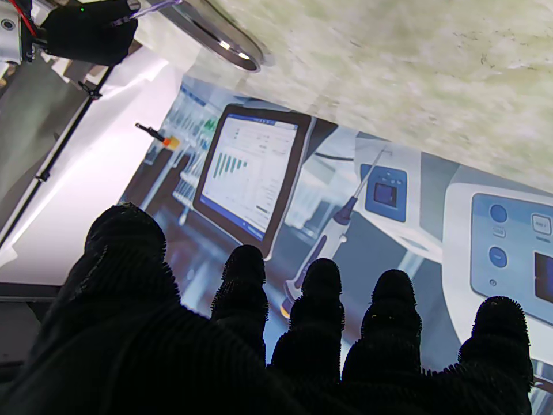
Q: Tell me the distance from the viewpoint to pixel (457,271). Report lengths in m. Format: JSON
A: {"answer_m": 0.484}
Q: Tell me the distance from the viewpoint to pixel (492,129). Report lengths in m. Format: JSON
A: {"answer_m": 0.326}
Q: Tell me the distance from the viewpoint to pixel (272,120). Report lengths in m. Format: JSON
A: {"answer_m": 0.862}
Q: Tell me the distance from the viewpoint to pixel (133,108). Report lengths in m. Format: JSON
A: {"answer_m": 1.358}
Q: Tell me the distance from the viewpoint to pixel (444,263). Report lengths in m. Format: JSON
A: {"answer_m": 0.498}
